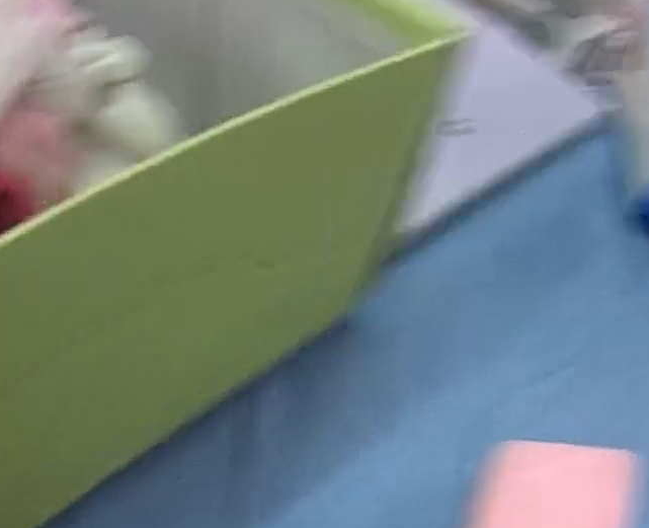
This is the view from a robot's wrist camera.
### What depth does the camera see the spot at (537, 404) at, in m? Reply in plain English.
About 0.215 m from the camera.

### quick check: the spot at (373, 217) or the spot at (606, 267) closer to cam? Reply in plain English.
That's the spot at (373, 217).

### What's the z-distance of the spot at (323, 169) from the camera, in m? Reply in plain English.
I'd say 0.137 m.

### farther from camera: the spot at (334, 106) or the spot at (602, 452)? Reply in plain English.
I'd go with the spot at (602, 452).

